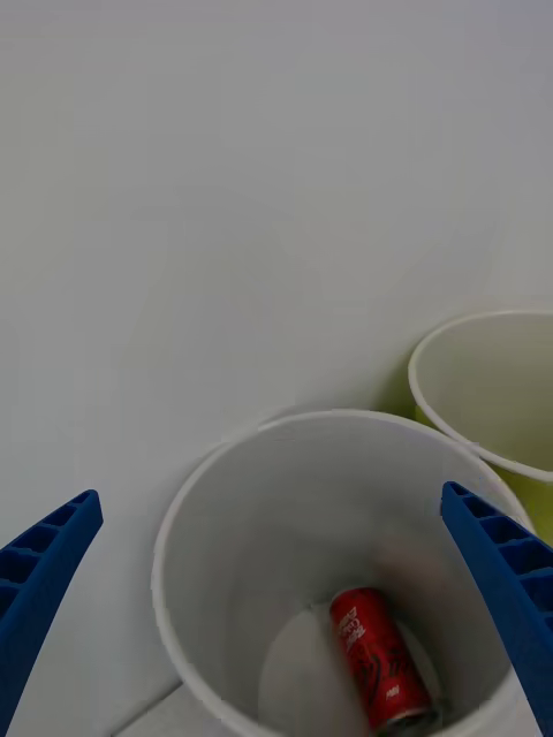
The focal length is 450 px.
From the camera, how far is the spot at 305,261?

30 centimetres

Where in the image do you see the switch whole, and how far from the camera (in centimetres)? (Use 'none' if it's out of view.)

none

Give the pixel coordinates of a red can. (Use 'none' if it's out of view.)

377,659

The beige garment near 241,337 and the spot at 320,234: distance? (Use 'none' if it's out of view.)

none

